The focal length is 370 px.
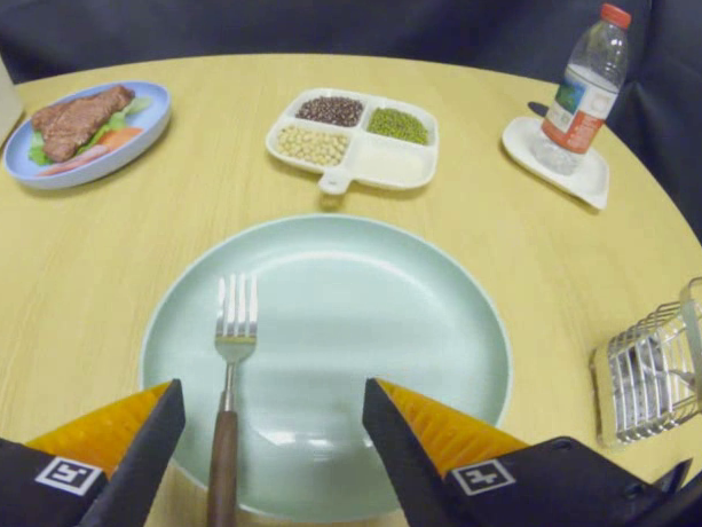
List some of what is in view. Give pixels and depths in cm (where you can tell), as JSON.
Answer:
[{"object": "fork", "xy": [228, 416], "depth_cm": 15.5}, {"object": "wire cutlery holder", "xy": [661, 368]}, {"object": "water bottle", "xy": [583, 87]}, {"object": "round wooden table", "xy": [2, 300], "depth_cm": 17.7}, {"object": "pale green plate", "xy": [393, 313], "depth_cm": 22.6}]

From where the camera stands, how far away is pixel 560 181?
34.4 cm

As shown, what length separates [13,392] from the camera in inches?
5.57

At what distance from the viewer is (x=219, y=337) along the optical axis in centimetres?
19.6

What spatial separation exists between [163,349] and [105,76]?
549 millimetres

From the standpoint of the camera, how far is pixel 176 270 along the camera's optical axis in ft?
0.76

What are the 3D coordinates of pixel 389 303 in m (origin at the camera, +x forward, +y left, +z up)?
(0.230, -0.025, -0.028)

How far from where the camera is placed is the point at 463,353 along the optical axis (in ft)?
0.69

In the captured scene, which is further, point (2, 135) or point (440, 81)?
point (440, 81)

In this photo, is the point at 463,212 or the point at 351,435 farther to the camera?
the point at 463,212

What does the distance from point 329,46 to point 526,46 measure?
469 mm

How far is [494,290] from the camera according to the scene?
259 mm

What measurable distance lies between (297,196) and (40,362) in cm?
24.3

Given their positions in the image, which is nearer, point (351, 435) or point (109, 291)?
point (351, 435)

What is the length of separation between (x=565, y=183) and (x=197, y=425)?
1.327 ft

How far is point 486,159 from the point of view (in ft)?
1.20

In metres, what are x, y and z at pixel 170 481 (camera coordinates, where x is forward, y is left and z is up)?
(0.143, 0.085, -0.136)

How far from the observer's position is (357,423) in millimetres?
181
